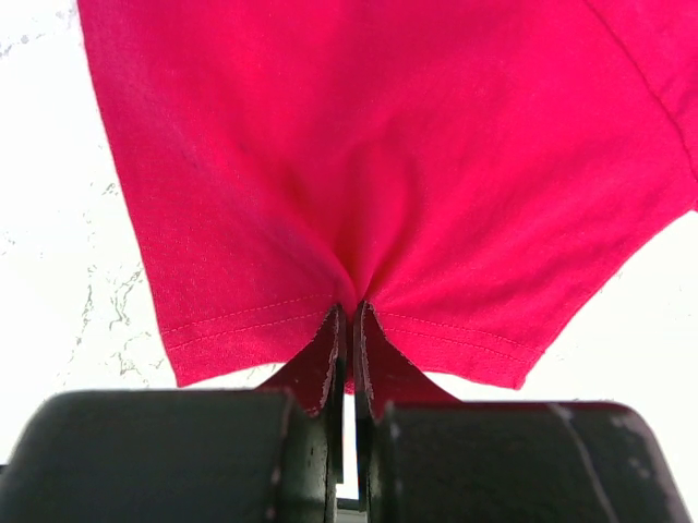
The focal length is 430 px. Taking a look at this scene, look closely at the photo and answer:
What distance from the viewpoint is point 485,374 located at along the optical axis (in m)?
0.173

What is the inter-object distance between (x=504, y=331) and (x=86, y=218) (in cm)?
15.0

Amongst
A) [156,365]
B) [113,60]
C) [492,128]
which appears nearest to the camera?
[113,60]

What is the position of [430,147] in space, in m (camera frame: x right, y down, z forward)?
(0.023, -0.036, 0.133)

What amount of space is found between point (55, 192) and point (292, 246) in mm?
72

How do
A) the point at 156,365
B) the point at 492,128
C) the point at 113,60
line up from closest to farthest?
the point at 113,60 < the point at 492,128 < the point at 156,365

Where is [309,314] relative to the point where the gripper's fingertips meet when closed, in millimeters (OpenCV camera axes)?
(-14, -1, 1)

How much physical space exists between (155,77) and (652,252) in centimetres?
18.5

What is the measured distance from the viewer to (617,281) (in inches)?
6.71

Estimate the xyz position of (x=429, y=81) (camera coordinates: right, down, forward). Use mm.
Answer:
(22, -54, 126)

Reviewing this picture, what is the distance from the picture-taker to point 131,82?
0.115 metres

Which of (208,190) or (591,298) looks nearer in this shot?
(208,190)

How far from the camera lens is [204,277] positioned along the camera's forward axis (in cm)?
14.3

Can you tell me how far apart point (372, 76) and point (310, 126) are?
0.075 ft

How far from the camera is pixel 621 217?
155mm

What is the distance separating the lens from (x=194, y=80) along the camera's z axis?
11.7 centimetres

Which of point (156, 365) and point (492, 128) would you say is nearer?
point (492, 128)

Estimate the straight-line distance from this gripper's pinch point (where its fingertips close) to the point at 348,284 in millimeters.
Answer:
13

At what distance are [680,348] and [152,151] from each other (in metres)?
0.228

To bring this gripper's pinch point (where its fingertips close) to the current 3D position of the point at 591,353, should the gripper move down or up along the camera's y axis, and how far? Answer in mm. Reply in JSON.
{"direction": "down", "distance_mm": 21}

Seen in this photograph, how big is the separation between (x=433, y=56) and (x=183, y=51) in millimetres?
69

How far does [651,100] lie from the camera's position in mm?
138

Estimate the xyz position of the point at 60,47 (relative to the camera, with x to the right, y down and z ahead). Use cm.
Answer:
(-7.8, -5.7, 11.2)

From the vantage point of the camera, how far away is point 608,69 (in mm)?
132

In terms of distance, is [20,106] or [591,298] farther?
[591,298]

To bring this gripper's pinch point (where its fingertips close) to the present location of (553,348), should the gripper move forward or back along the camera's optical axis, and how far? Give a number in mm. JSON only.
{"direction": "forward", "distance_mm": 30}

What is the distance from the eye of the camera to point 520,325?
16.6cm
